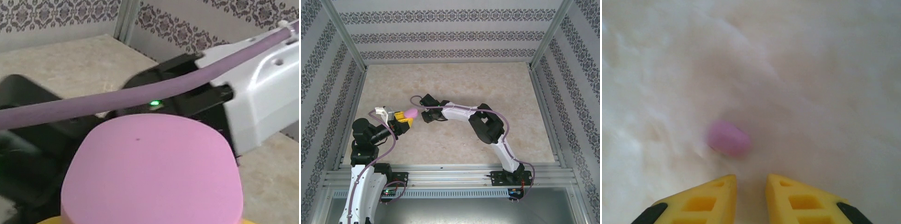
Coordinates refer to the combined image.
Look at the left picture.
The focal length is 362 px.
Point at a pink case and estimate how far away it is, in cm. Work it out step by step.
Pixel: (151, 190)
Edges: (61, 221), (241, 221)
Apparent size = 241 - 61 = 180 px
Real size ≈ 3.4 cm
Depth = focal length × real size / apparent size = 362 × 3.4 / 180 = 6.8 cm
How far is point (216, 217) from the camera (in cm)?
6.8
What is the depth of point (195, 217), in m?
0.067
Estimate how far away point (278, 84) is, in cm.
21.6
